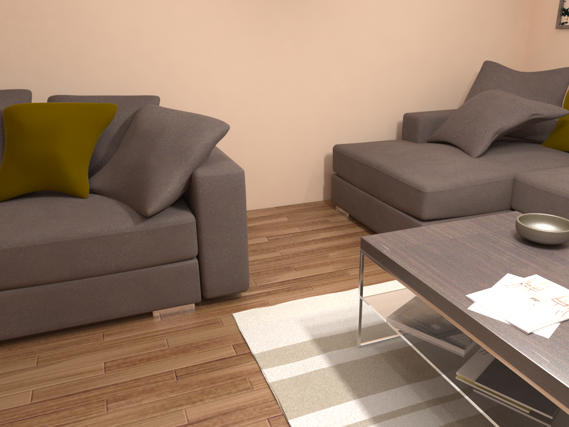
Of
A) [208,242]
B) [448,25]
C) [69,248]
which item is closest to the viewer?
[69,248]

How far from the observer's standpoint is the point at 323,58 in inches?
156

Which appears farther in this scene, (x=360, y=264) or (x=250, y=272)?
(x=250, y=272)

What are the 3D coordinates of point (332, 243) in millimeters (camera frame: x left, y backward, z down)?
(-333, -3456, 212)

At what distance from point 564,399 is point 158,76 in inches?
125

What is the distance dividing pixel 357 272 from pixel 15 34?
2652 mm

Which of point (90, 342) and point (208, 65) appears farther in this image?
point (208, 65)

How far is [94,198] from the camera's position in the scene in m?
2.61

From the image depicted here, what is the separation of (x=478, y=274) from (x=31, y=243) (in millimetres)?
1884

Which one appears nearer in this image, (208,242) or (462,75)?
(208,242)

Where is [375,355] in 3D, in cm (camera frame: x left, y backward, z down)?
(-41, -223, 64)

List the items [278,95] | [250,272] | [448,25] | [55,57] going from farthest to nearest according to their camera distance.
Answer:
[448,25] → [278,95] → [55,57] → [250,272]

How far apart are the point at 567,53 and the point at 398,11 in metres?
1.52

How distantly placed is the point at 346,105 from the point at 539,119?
1.48 metres

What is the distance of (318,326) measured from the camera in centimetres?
246

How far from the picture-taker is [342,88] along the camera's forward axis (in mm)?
4090

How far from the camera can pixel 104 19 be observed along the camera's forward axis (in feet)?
10.9

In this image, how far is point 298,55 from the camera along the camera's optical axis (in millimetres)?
3870

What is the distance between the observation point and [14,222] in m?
2.34

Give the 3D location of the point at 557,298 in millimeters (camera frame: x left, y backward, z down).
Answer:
(-880, -1590, 275)

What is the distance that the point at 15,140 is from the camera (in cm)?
262

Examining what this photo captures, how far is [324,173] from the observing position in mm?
4283

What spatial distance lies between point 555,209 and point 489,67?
163 centimetres
